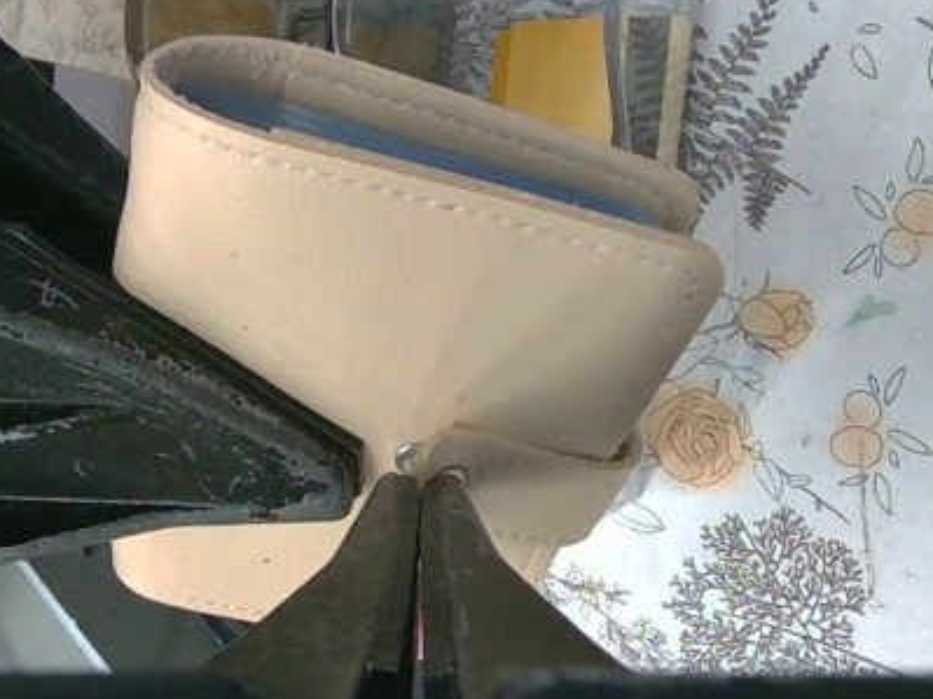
**Tell me the width of the beige wallet in the real world. In cm, please. Leave out the unit.**
4.8

**How long is the beige wallet in reality? In cm, please. Leave out the unit.**
7.4

**i need the depth for the beige wallet
In cm, please. Leave out the unit.**
12.8

